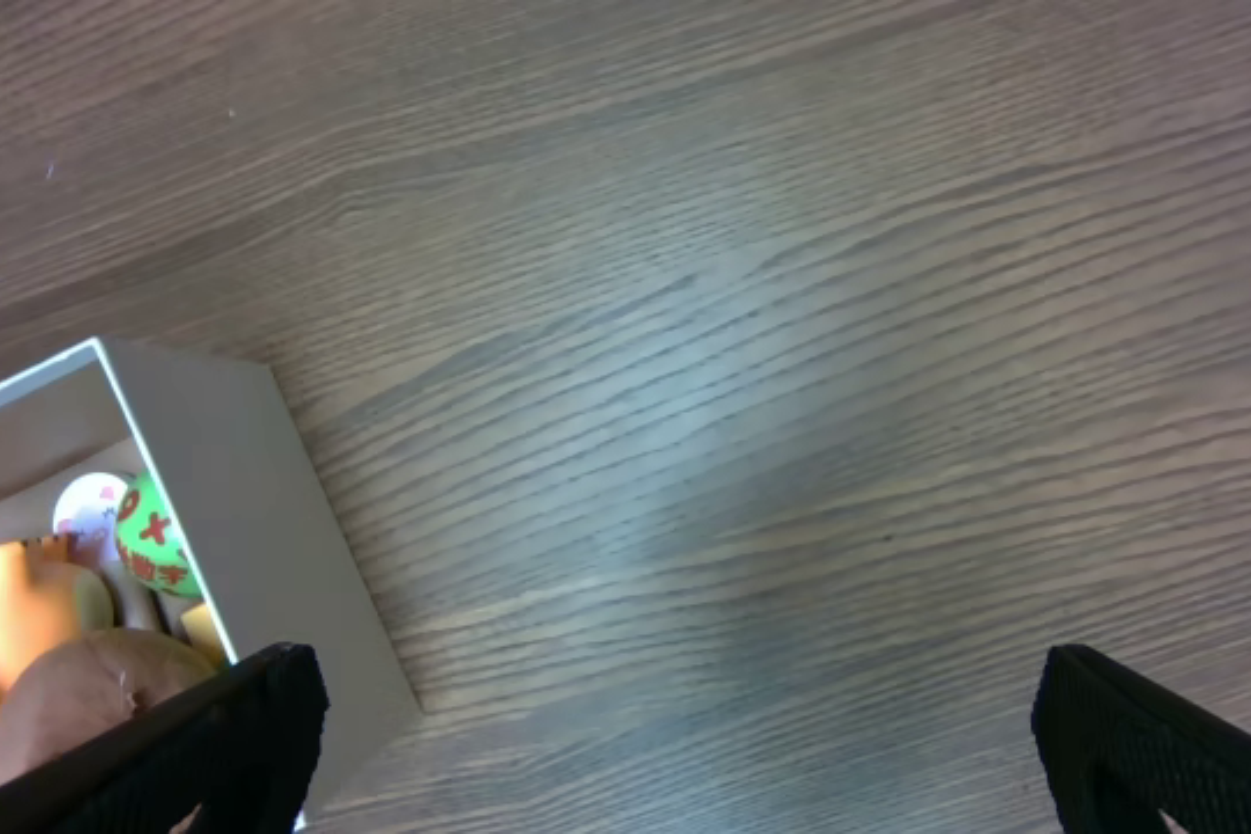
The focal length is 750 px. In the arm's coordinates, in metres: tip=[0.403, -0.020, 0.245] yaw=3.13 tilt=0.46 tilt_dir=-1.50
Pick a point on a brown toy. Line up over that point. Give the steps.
Brown toy: at (17, 601)
Going straight down, the gripper lands at: (694, 508)
Gap right in the image ≈ -0.275 m
Gap up in the image ≈ -0.035 m
Image right, in the arm's axes = (cos(yaw), sin(yaw)) = (cos(3.13), sin(3.13)) = (-1.000, 0.012)
Image up, in the arm's axes = (-sin(yaw), cos(yaw)) = (-0.012, -1.000)
Move = gap right × image right + gap up × image up = -0.275 × (-1.000, 0.012) + (-0.035) × (-0.012, -1.000) = (0.275, 0.032) m
Target = tip + move = (0.403, -0.020) + (0.275, 0.032) = (0.678, 0.012) m
Distance to move = √(0.275² + 0.032²) = 0.277 m
Lined up before moving (within 0.02 m)? 0.277 ≥ 0.02, so no
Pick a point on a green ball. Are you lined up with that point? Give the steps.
Green ball: at (147, 536)
Going straight down, the gripper lands at: (694, 508)
Gap right in the image ≈ -0.217 m
Gap up in the image ≈ -0.009 m
Image right, in the arm's axes = (cos(yaw), sin(yaw)) = (cos(3.13), sin(3.13)) = (-1.000, 0.012)
Image up, in the arm's axes = (-sin(yaw), cos(yaw)) = (-0.012, -1.000)
Move = gap right × image right + gap up × image up = -0.217 × (-1.000, 0.012) + (-0.009) × (-0.012, -1.000) = (0.217, 0.006) m
Target = tip + move = (0.403, -0.020) + (0.217, 0.006) = (0.620, -0.014) m
Distance to move = √(0.217² + 0.006²) = 0.217 m
Lined up (within 0.02 m)? 0.217 ≥ 0.02, so no
